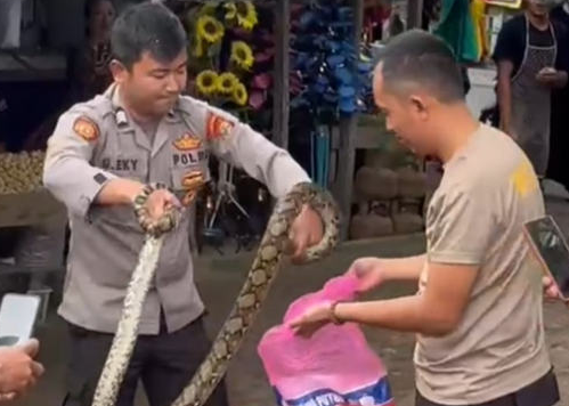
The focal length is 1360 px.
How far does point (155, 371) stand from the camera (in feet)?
14.2

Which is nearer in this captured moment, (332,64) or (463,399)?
(463,399)

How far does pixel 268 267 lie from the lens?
3.91m

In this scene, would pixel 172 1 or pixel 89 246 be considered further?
pixel 172 1

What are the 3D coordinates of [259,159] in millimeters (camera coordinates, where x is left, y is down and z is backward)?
(79, -139, -4289)

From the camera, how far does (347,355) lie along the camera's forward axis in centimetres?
424

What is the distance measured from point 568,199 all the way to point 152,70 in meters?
9.29

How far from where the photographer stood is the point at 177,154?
428 cm

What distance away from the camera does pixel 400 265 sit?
4.08 m

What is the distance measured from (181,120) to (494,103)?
917 centimetres

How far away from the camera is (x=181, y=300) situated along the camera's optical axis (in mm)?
4269

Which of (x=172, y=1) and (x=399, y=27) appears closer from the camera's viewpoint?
(x=172, y=1)

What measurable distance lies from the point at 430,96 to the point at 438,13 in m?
8.37

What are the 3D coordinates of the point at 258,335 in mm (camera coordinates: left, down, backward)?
(154, 779, -7944)

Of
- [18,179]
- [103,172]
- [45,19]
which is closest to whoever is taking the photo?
[103,172]

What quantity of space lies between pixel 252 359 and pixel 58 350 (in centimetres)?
106

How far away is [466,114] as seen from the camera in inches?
142

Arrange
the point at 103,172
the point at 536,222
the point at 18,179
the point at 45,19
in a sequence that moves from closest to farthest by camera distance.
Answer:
1. the point at 536,222
2. the point at 103,172
3. the point at 18,179
4. the point at 45,19

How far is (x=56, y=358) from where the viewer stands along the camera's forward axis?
7.26 meters

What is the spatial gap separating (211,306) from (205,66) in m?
1.81

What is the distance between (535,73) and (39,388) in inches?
218

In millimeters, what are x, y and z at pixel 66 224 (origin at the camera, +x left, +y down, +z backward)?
(1285, 124, -7981)

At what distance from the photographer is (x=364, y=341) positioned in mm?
4326
